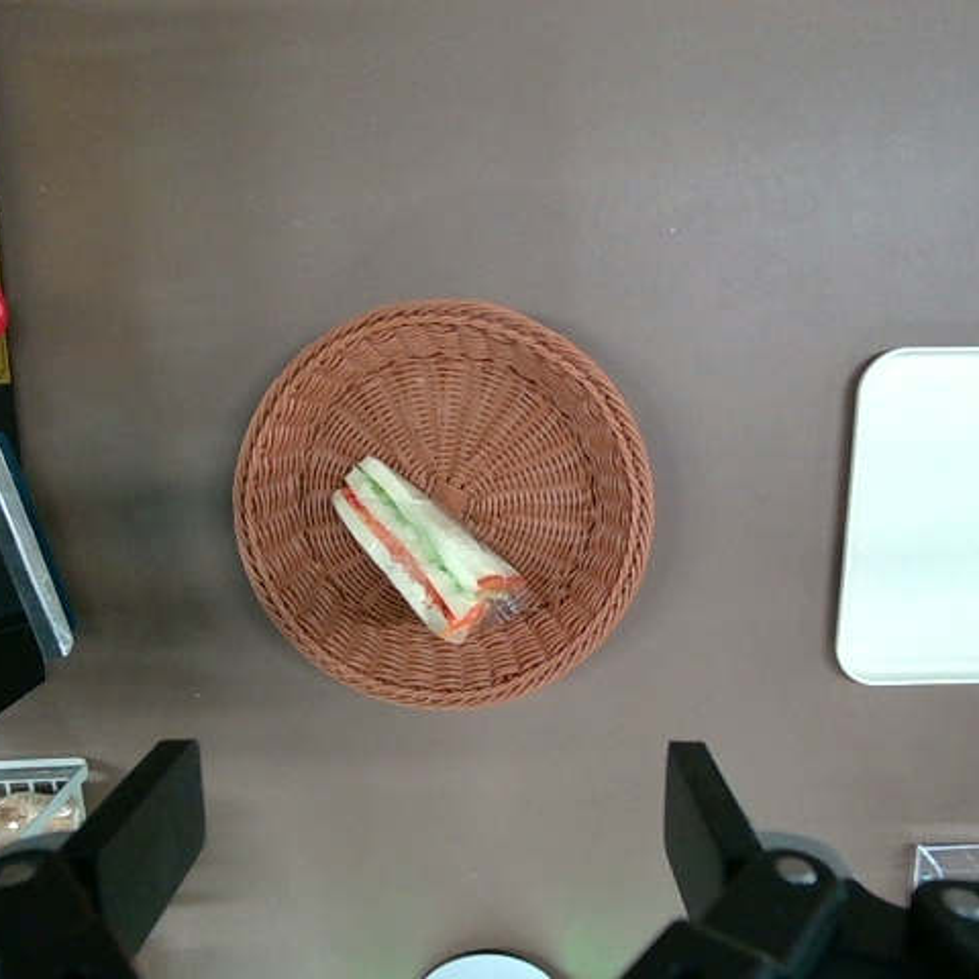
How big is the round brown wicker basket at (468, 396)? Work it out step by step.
Physical size ≈ 28.9 cm
Edges: (235, 504), (651, 504)
Apparent size = 651 − 235 = 416 px
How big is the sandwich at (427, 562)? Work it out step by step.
Physical size ≈ 15.6 cm
Edges: (339, 490), (498, 621)
Apparent size = √((498 − 339)² + (621 − 490)²) = 206 px
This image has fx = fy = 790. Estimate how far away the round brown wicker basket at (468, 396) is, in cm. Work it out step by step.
Depth = focal length × physical size ÷ apparent size = 790 × 28.9 ÷ 416 = 54.9 cm
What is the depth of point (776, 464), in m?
0.598
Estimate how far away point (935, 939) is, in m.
0.091
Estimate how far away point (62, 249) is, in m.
0.565
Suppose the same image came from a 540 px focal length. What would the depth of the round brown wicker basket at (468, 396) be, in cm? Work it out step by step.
Depth = focal length × physical size ÷ apparent size = 540 × 28.9 ÷ 416 = 37.5 cm
